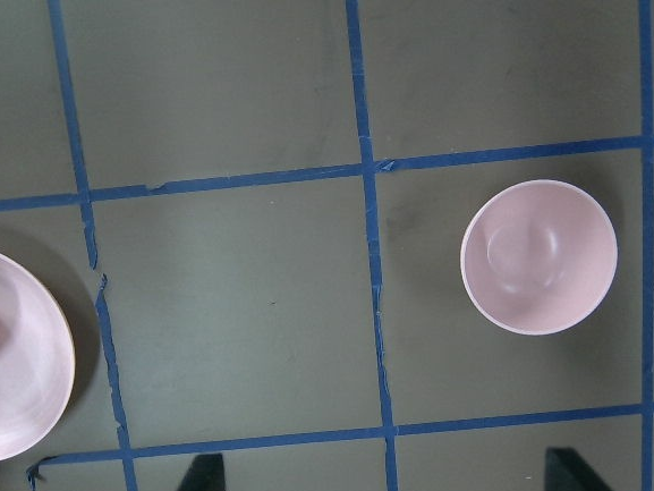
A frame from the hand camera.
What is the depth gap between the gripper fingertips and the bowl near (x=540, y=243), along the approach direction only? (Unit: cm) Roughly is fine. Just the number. 30
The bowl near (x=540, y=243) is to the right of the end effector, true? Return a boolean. True
